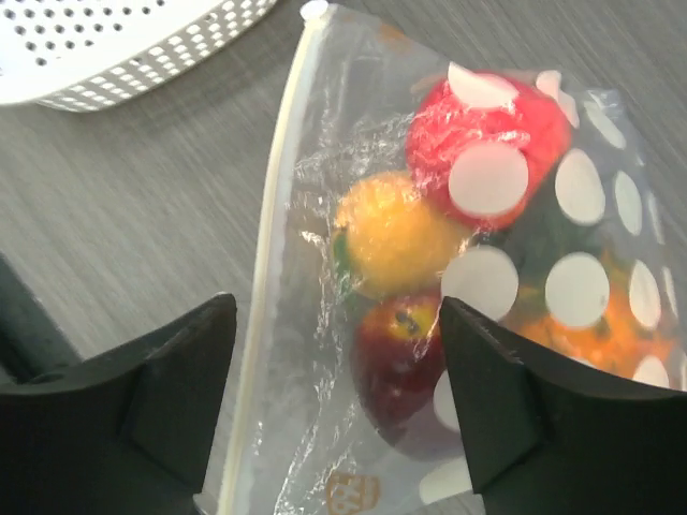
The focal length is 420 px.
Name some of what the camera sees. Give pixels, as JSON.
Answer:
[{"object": "orange pineapple", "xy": [597, 346]}, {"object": "dark red apple", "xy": [403, 355]}, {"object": "bright red apple", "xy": [488, 119]}, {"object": "zipper", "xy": [274, 237]}]

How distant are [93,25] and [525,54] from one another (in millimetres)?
287

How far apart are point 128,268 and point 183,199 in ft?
0.190

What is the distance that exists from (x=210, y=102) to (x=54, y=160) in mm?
108

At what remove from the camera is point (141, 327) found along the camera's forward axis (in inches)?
10.74

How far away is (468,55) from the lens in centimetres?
28.6

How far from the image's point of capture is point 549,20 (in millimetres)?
289

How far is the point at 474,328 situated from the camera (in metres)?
0.114

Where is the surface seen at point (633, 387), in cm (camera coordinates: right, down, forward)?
(5.0, 2.3, 7.2)

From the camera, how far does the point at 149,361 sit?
3.41 inches

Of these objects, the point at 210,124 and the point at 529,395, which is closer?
the point at 529,395

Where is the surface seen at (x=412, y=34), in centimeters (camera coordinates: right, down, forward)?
(4.6, -15.1, 28.4)

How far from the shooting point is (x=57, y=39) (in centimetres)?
26.7

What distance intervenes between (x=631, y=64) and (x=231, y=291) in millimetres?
318

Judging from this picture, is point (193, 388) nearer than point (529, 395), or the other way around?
point (529, 395)

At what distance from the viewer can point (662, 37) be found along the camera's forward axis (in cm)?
29.4

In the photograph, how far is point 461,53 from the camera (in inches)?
11.24

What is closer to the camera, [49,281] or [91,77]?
[91,77]
